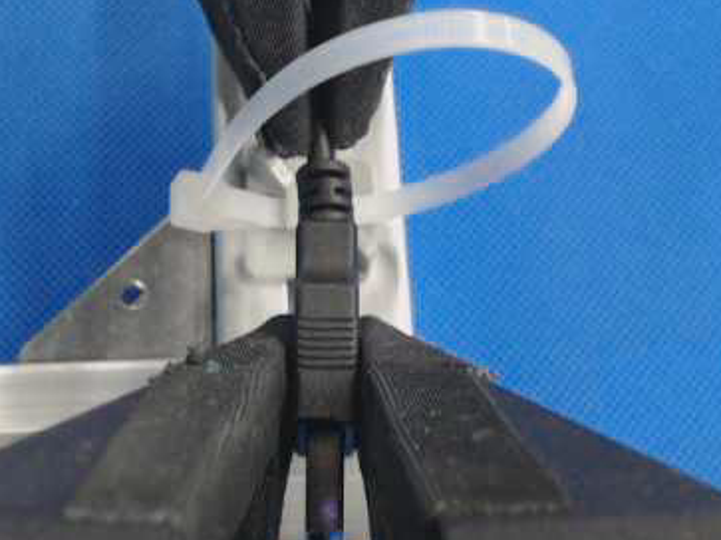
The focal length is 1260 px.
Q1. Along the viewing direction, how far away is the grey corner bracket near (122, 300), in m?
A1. The grey corner bracket near (122, 300) sits about 0.193 m away.

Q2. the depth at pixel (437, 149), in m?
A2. It's 0.233 m away.

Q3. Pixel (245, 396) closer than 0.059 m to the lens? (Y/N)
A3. N

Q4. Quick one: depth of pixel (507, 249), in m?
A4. About 0.226 m from the camera.

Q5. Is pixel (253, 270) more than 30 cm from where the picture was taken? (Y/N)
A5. N

